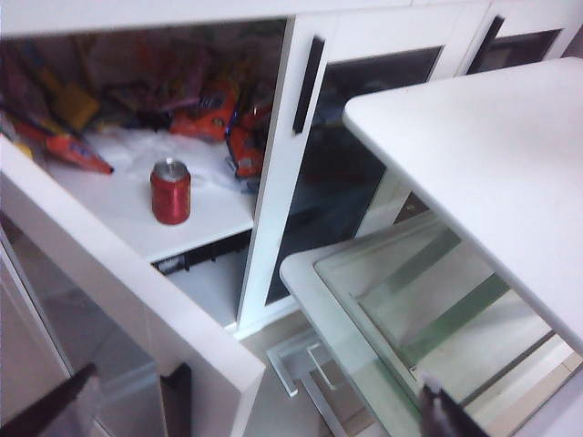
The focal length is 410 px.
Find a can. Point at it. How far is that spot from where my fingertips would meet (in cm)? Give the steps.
Where the fingertips would meet: pixel (258, 385), depth ≈ 9.5 cm
Can: pixel (170, 191), depth ≈ 68.7 cm
Ahead = object depth - fingertip depth = 68.7 - 9.5 = 59.2 cm
Right of the fingertips ≈ -20.4 cm
Down from the fingertips ≈ -8.5 cm
Straight-line distance = √(ahead² + right² + down²) = √(59.2² + (-20.4)² + (-8.5)²) = 63.2 cm
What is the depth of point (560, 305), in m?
0.410
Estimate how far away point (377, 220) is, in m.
1.079
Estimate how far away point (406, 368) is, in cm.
74.9
